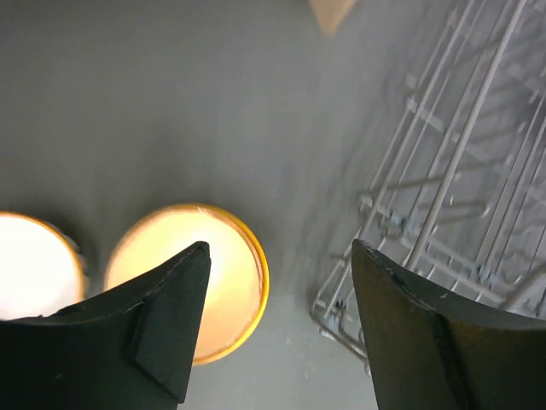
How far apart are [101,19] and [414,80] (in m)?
0.335

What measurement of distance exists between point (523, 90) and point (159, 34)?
1.427 ft

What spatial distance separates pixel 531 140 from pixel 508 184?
67 millimetres

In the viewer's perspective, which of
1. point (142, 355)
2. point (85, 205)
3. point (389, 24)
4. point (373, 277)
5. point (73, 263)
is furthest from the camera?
point (389, 24)

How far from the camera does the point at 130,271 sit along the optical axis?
233 mm

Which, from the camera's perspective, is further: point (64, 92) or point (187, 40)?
point (187, 40)

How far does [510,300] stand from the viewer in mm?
382

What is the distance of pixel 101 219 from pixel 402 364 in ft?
0.950

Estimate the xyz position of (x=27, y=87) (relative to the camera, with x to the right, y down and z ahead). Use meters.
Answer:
(-0.225, -0.106, 0.297)

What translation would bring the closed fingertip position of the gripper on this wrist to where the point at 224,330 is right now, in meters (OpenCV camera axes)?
(-0.042, 0.078, 0.109)

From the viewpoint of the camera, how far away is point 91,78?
30.9cm

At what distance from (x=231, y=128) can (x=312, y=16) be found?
0.157 meters

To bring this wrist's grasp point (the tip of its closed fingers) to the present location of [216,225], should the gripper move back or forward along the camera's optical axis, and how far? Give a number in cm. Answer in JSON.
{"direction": "forward", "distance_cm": 10.6}

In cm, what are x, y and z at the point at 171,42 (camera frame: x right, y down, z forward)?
(-10.4, -16.1, 32.7)

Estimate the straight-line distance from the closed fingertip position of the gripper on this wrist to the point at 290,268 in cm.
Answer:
19.2

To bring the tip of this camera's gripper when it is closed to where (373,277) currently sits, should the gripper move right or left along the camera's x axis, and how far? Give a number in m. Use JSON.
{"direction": "right", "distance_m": 0.032}

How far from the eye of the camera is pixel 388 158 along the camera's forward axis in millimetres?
368

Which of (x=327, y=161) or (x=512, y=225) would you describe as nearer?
(x=327, y=161)

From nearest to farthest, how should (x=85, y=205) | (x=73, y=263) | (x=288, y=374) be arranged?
(x=73, y=263)
(x=85, y=205)
(x=288, y=374)

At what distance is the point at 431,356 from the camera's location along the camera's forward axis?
0.070 metres

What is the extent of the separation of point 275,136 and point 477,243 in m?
0.264

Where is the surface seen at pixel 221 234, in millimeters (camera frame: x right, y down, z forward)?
(-43, 22, 258)

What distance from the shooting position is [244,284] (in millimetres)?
260

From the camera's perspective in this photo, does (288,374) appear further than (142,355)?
Yes

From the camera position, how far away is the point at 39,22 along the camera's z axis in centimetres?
30.3

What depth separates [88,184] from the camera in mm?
301

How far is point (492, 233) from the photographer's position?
1.277ft
